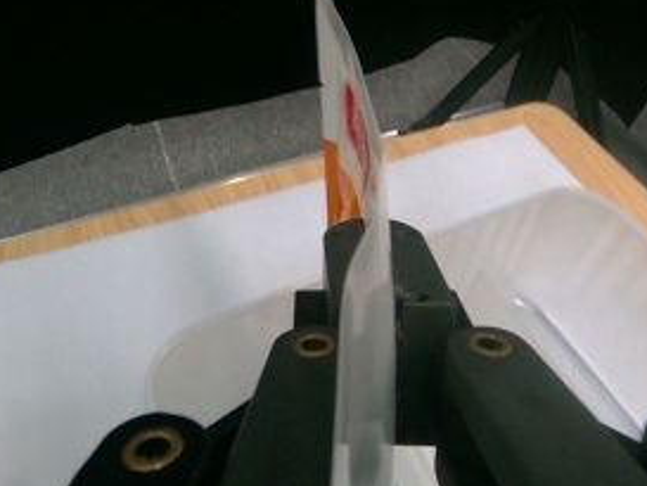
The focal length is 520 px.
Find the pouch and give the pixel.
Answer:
[351, 162]

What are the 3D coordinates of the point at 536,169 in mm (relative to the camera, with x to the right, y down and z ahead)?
(167, -58, 401)

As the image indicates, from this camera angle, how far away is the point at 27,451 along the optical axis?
269 millimetres

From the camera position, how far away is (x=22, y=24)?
2.956 ft

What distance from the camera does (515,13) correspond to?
1.322 m

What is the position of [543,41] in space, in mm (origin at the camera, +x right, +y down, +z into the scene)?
(531, -486, 1225)

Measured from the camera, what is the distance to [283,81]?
122.8 cm

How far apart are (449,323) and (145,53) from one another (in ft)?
3.615

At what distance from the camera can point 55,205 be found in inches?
42.90

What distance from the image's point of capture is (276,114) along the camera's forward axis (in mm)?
1269

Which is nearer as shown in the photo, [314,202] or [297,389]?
[297,389]

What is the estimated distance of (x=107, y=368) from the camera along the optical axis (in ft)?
0.971

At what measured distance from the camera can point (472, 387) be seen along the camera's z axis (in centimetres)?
6.3

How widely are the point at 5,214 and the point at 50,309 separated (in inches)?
35.82

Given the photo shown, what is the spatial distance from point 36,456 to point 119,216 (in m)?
0.170

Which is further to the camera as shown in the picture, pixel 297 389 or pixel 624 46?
pixel 624 46

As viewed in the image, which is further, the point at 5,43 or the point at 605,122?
the point at 605,122

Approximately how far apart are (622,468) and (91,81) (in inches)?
45.58
